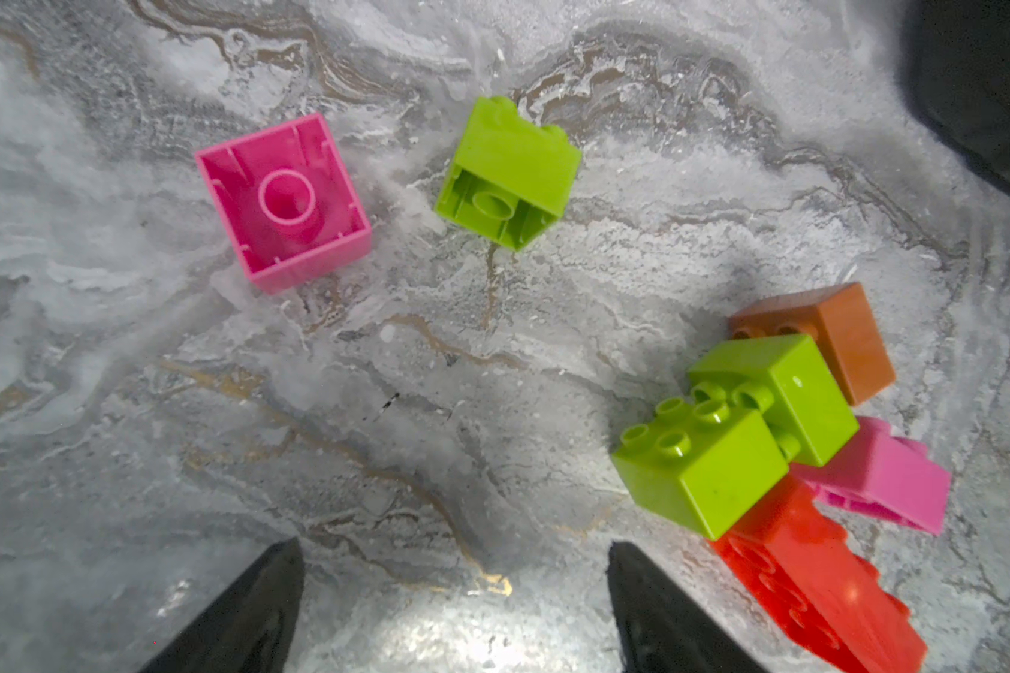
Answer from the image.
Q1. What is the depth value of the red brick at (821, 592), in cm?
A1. 11.2 centimetres.

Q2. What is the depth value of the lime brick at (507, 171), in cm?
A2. 10.3 centimetres.

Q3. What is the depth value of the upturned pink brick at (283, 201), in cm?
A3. 10.5 centimetres.

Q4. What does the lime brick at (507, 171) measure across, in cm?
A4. 3.1 centimetres.

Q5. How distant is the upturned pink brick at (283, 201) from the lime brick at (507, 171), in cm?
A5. 5.8 centimetres.

